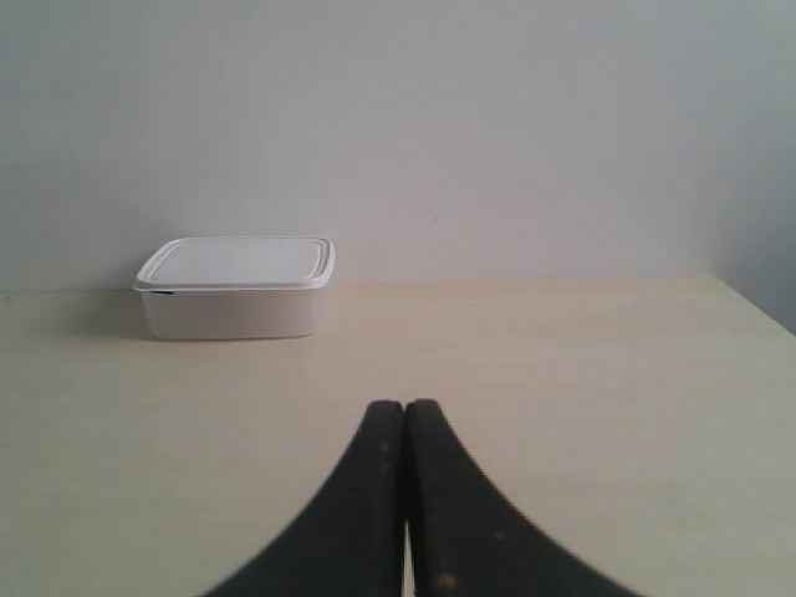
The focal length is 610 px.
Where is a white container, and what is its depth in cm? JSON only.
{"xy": [214, 286], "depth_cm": 57.4}
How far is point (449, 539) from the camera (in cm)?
7.2
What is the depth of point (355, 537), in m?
0.072
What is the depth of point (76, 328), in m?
0.621
